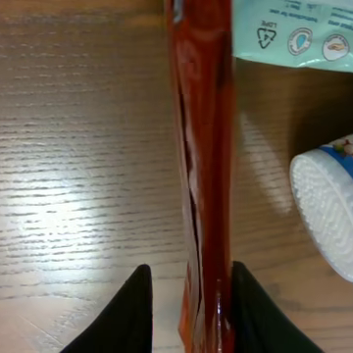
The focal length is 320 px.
### sideways and vertical correction to aim the gripper at the pale green packet at (336, 35), in meters?
right by 0.072 metres and up by 0.069 metres

### How far does the hand need to go straight ahead to be even with the pale green packet at (336, 35), in meters?
0.095 metres

